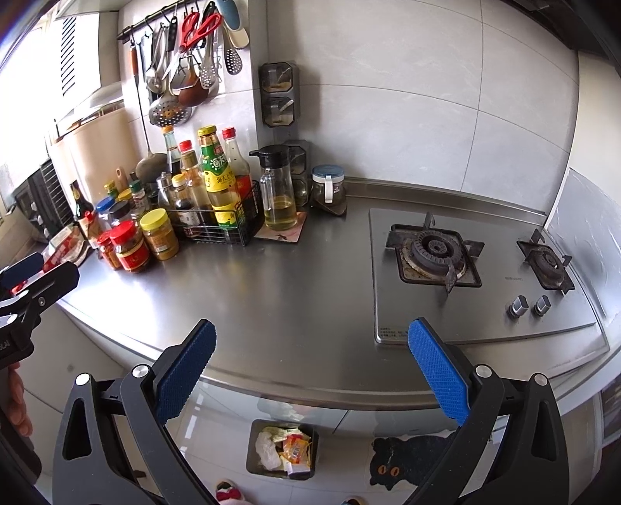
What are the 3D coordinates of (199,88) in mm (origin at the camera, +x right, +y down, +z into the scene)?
(-253, -380, 403)

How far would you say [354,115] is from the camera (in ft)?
1.851

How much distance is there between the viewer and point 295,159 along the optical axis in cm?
57.9

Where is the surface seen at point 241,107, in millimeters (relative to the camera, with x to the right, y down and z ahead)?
(-163, -350, 473)

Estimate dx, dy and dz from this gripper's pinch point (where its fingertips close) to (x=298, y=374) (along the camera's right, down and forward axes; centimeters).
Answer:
(-1.8, 13.5, 18.4)

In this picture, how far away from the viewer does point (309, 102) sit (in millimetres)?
556

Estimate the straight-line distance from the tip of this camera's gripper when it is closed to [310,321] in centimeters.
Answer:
26.5

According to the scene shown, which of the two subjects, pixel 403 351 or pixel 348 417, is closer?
pixel 403 351

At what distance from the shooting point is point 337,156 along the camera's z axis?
655 mm

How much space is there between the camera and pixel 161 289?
436mm

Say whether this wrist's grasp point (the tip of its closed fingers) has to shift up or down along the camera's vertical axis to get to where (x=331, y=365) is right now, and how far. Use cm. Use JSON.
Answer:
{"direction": "down", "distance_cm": 12.5}

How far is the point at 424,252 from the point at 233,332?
1.310 feet

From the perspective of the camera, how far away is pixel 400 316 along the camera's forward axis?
372 millimetres

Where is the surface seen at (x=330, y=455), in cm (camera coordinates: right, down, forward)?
(8.6, 85.7, 75.6)

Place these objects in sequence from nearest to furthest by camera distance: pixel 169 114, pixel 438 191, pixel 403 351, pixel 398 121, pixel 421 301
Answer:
1. pixel 403 351
2. pixel 421 301
3. pixel 169 114
4. pixel 398 121
5. pixel 438 191

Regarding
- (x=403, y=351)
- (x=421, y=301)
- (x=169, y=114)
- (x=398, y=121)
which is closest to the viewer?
(x=403, y=351)

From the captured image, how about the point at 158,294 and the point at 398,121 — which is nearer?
the point at 158,294

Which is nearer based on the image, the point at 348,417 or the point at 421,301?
the point at 421,301

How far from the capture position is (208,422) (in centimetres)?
85.3

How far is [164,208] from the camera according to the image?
1.649 ft

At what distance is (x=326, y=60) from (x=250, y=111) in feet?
0.809

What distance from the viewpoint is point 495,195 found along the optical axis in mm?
620

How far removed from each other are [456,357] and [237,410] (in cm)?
84.5

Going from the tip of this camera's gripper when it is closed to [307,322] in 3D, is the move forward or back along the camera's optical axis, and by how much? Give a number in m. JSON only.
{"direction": "forward", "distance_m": 0.254}

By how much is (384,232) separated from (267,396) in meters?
0.428

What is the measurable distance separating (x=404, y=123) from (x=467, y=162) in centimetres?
23.7

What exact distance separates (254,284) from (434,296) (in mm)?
342
